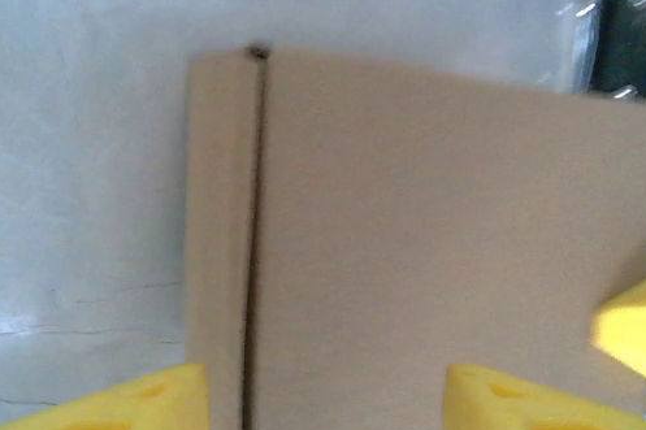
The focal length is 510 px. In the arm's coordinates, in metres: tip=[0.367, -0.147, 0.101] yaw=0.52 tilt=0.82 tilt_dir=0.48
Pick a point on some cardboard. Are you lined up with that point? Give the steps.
Cardboard: pixel (415, 220)
Spot straight below the gripper: (109, 234)
Gap right in the picture ≈ 0.061 m
Gap up in the picture ≈ 0.002 m
Picture right, in the arm's axes = (cos(yaw), sin(yaw)) = (cos(0.52), sin(0.52)) = (0.868, 0.497)
Picture up, in the arm's axes = (-sin(yaw), cos(yaw)) = (-0.497, 0.868)
Move = gap right × picture right + gap up × picture up = 0.061 × (0.868, 0.497) + 0.002 × (-0.497, 0.868) = (0.052, 0.032) m
Goal = tip + move = (0.367, -0.147) + (0.052, 0.032) = (0.419, -0.115) m
Length of the move = √(0.052² + 0.032²) = 0.061 m
Lined up (within 0.02 m)? 0.061 ≥ 0.02, so no
